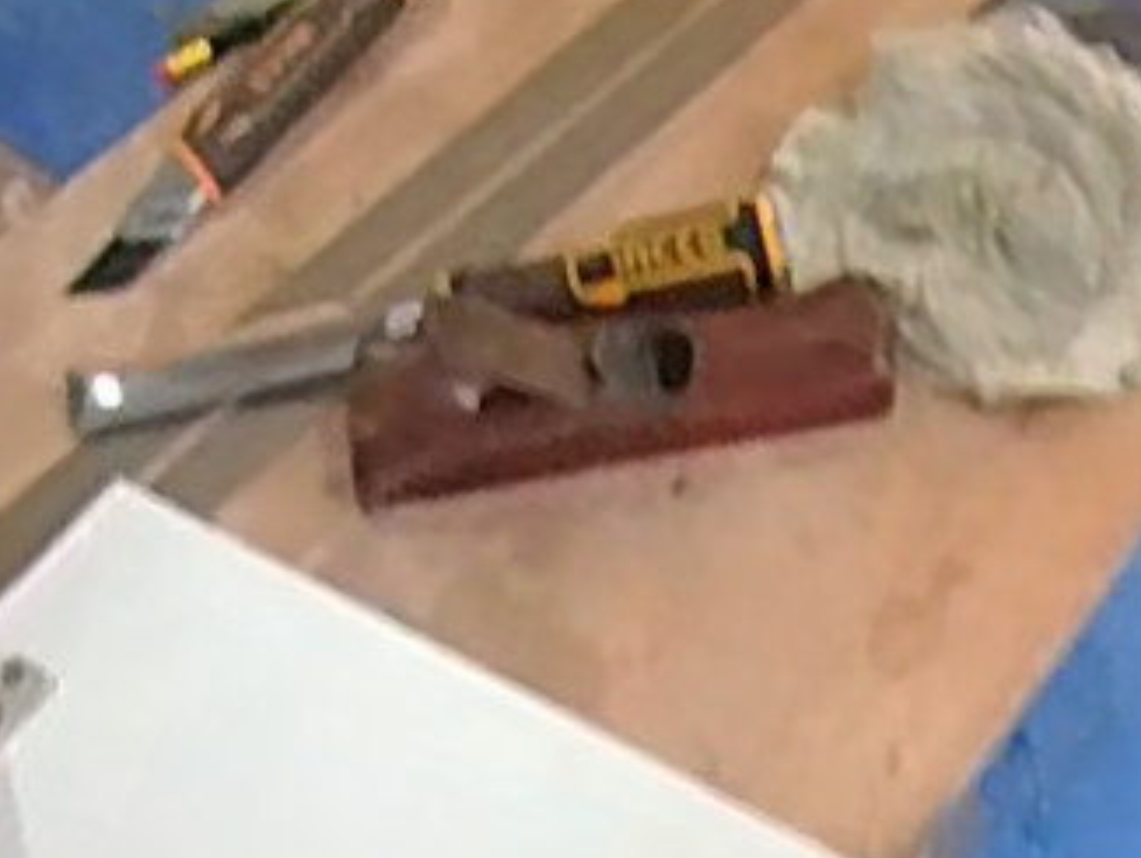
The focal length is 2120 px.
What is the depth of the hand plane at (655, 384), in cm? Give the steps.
Endpoints: (345, 430), (891, 329)
True size ≈ 19.8 cm
Size in pixels = √((891 - 345)² + (430 - 329)²) = 555 px
Distance from the camera = focal length · true size / size in pixels = 2120 · 19.8 / 555 = 75.6 cm
